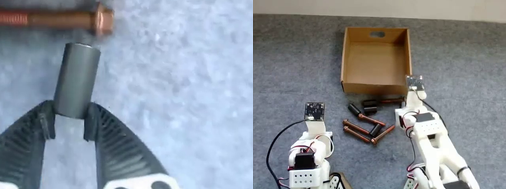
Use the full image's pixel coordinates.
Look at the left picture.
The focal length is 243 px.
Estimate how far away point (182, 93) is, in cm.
14.0
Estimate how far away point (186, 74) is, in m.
0.14
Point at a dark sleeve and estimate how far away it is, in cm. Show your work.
Position in the image: (76, 78)
Opposite edges: (68, 117), (84, 45)
Size in the image = sqrt((84 - 68)^2 + (117 - 45)^2) = 74 px
Actual size ≈ 3.5 cm
Distance from the camera = focal length * actual size / size in the image = 243 * 3.5 / 74 = 11.5 cm
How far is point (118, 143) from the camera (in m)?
0.10
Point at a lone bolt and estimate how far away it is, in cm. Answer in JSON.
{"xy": [45, 19], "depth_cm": 13.6}
